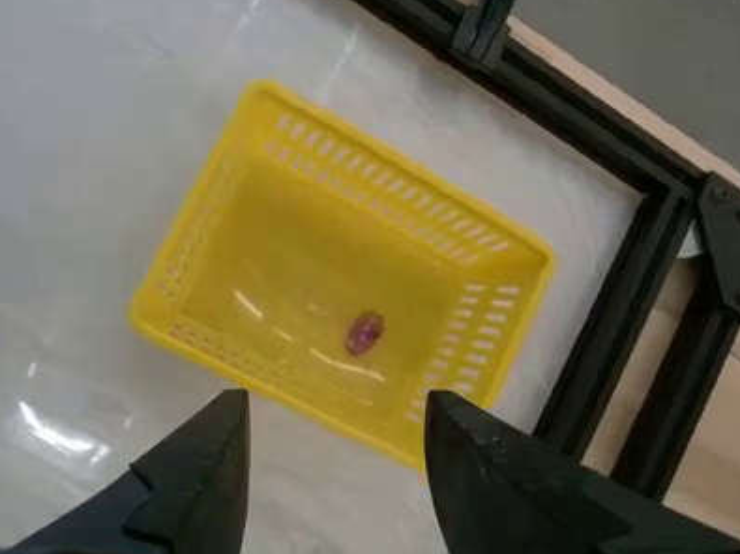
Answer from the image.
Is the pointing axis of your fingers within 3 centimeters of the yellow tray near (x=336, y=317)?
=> no
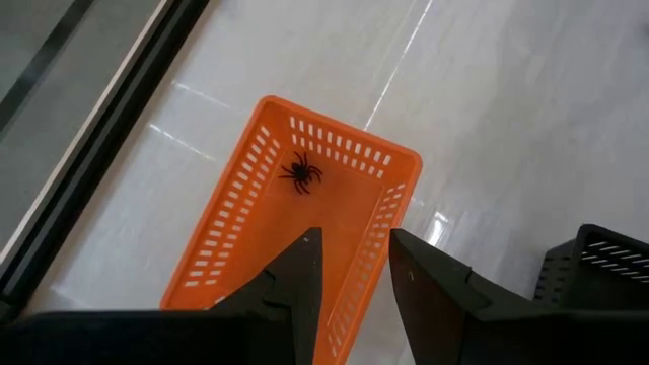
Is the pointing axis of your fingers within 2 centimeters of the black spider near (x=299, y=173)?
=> no
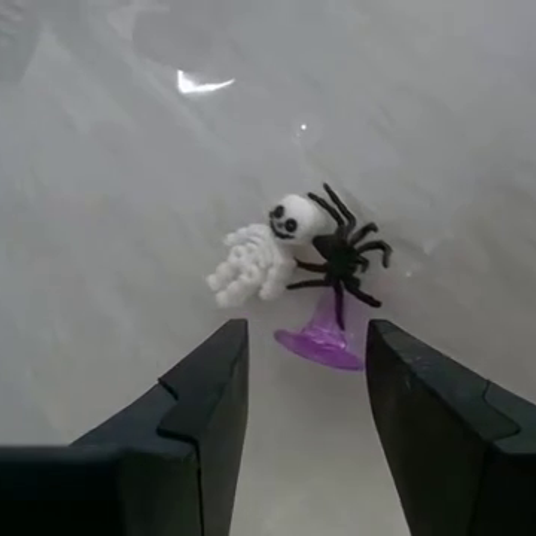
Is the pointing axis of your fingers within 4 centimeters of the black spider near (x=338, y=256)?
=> yes
